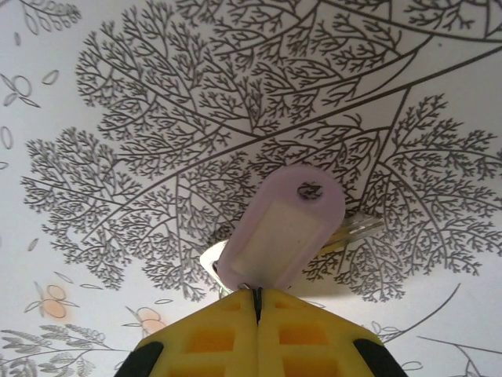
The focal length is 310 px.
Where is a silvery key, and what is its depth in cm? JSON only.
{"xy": [357, 229], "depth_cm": 8.1}
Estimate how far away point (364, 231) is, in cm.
8.1
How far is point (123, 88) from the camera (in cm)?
8.0
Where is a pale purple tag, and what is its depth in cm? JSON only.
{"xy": [282, 228], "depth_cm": 8.3}
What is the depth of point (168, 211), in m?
0.093
